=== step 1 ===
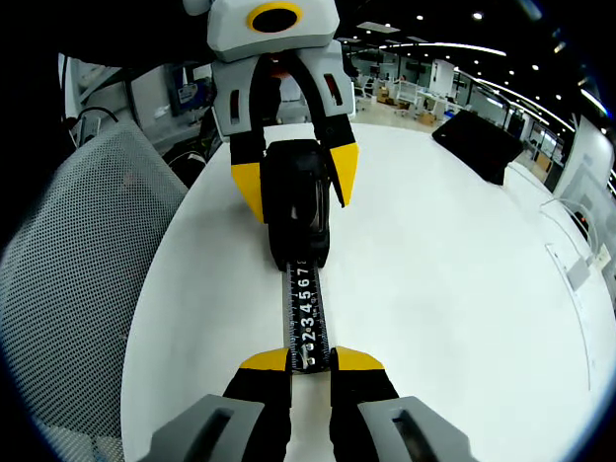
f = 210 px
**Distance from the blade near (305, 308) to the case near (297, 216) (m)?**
0.061 metres

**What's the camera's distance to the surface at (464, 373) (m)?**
0.095 metres

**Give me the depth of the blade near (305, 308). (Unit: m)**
0.130 metres

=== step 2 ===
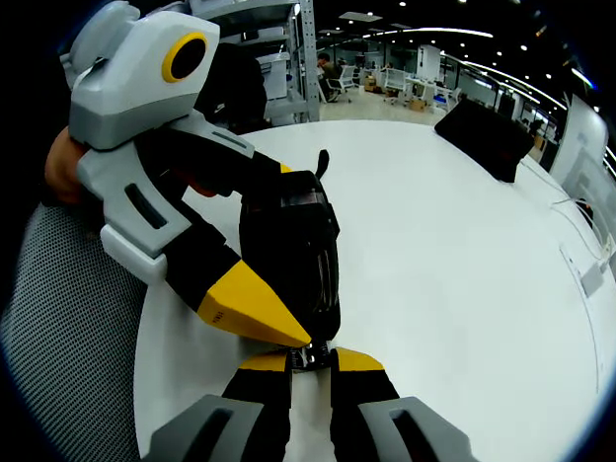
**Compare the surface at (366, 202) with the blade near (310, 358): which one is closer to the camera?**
the blade near (310, 358)

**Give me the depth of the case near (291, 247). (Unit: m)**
0.091 metres

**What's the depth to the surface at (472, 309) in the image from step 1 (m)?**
0.132 metres

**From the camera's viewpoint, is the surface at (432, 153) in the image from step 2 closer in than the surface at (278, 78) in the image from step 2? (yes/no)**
yes

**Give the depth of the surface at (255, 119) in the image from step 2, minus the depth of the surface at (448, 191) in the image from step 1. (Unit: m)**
0.547 metres

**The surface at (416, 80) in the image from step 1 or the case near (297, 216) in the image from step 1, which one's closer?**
the case near (297, 216) in the image from step 1

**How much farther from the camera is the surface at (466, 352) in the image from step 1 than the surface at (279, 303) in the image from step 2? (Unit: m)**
0.023 metres

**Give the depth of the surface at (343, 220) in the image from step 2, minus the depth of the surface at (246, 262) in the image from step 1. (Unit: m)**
0.029 metres

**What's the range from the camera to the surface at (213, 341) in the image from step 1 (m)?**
0.124 metres

